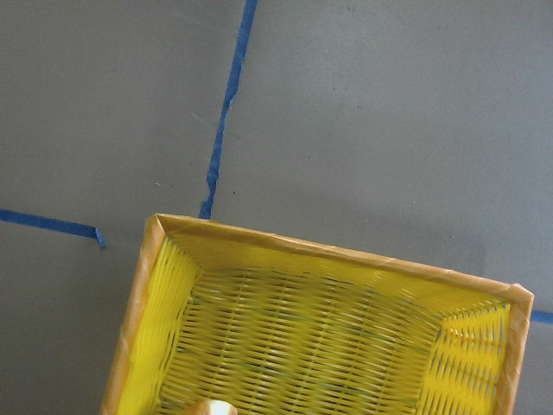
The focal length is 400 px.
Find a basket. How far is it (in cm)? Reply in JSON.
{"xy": [265, 323], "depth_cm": 33.9}
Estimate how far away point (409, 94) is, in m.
0.368
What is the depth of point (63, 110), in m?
0.351
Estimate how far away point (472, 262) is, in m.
0.361
